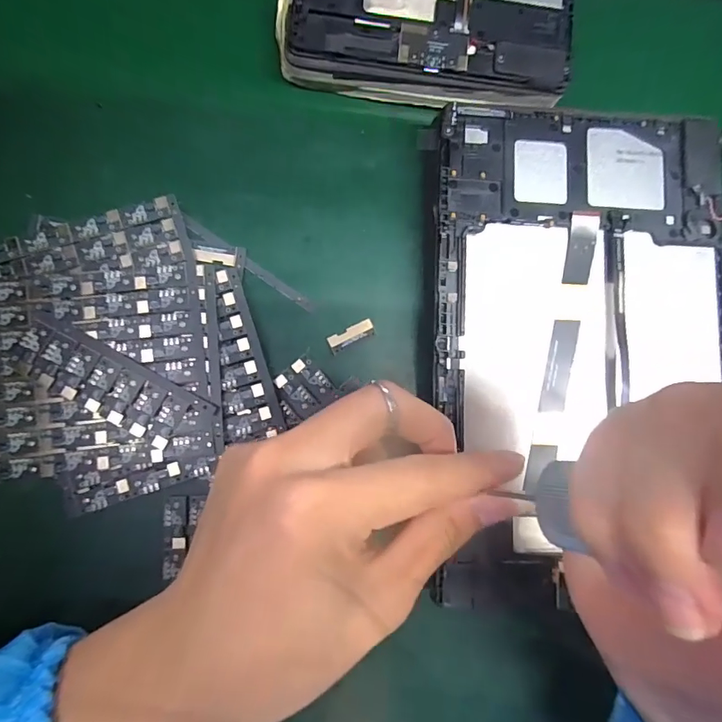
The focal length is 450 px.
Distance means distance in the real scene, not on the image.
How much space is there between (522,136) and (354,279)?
0.369 ft

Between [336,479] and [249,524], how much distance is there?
0.03 meters

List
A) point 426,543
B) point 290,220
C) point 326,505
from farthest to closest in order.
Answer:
point 290,220
point 426,543
point 326,505

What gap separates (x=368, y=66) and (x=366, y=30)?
0.059 feet

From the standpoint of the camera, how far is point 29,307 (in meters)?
0.21

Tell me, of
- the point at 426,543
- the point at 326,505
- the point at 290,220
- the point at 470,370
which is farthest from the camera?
the point at 290,220

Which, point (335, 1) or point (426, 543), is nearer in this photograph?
point (426, 543)

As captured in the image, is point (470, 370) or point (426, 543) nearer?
point (426, 543)

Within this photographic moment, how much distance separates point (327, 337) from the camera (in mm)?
236

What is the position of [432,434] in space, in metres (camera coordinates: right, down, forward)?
(0.029, 0.030, 0.183)

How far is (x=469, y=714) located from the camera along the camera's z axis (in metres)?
0.26

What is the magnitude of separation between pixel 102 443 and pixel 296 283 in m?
0.12

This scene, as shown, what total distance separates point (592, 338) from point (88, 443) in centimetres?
25.1

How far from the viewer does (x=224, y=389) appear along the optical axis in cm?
22.3

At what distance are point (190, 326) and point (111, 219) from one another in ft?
0.23

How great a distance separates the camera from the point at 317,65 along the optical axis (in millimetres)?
240

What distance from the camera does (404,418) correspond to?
17.2 cm

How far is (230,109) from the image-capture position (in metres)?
0.27

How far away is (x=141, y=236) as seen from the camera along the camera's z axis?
227 millimetres

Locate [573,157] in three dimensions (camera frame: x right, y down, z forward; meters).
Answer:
(0.110, -0.105, 0.231)

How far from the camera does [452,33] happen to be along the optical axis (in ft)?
0.78

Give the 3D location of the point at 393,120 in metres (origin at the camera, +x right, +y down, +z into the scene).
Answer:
(0.018, -0.135, 0.250)

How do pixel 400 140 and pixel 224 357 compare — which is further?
pixel 400 140
